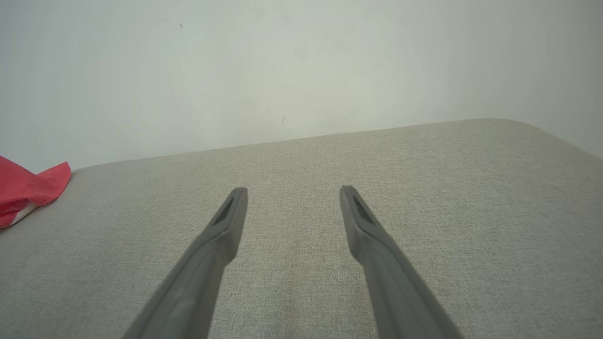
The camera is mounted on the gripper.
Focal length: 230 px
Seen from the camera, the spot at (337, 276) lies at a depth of 19 cm.
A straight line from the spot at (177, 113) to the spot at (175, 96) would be 4 cm long.
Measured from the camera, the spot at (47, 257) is 25 cm away.
